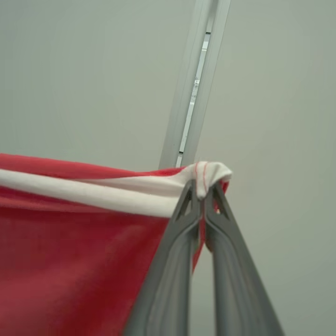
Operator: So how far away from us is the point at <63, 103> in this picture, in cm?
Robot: 56 cm
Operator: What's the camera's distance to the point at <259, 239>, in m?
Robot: 0.46 m
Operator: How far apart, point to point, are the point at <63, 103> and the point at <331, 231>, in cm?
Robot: 64 cm
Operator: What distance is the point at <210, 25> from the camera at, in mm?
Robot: 468 mm
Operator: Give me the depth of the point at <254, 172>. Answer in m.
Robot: 0.46 m
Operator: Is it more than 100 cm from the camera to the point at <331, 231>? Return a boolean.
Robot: False
